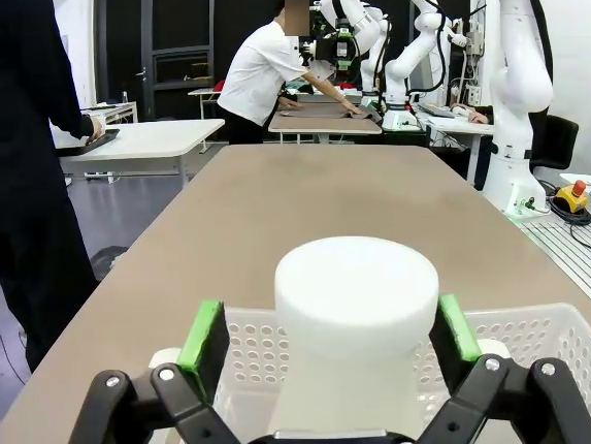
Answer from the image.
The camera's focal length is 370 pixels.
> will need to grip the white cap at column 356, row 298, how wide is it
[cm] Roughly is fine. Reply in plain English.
It measures about 5cm.
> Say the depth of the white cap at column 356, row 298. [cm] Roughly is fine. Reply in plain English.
10cm.
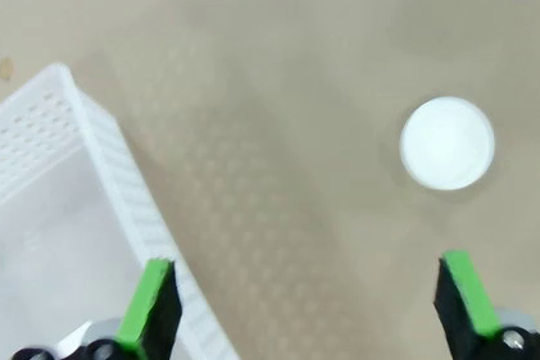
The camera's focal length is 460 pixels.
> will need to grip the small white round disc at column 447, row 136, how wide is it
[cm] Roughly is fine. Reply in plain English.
It measures about 6cm.
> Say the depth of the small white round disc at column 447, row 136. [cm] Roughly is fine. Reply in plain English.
26cm.
